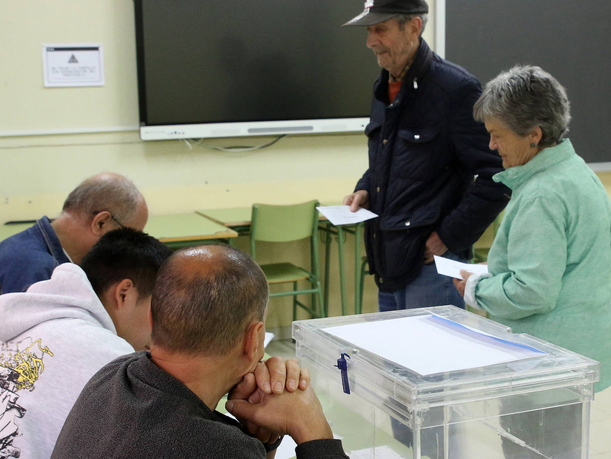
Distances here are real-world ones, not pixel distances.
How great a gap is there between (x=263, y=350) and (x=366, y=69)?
12.7ft

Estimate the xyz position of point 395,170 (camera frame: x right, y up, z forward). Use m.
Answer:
(0.32, 0.21, 2.35)

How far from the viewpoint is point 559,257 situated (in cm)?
157

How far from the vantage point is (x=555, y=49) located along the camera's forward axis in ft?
16.2

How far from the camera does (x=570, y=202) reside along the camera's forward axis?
159 cm

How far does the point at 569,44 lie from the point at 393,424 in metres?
4.75

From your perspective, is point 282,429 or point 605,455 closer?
point 282,429

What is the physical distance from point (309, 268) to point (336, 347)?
3624mm

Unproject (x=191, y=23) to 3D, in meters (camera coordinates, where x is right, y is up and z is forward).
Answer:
(-0.71, 1.28, 4.15)

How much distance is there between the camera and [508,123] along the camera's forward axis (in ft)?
5.64

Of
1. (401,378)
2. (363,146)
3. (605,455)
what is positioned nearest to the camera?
(401,378)

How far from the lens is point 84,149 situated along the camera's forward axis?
4141 mm

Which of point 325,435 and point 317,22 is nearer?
point 325,435

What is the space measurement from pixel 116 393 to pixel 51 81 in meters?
3.58

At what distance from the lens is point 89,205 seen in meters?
2.00

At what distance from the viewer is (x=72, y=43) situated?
4.04 metres

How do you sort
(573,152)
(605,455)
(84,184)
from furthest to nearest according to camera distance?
(605,455), (84,184), (573,152)

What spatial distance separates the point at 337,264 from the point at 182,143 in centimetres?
134

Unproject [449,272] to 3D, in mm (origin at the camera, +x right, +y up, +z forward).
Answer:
(395, -118, 1824)

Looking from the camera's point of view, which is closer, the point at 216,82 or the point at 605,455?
the point at 605,455

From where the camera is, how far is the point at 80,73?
4090mm

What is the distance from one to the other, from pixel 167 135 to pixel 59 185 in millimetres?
730

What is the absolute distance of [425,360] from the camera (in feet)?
3.15
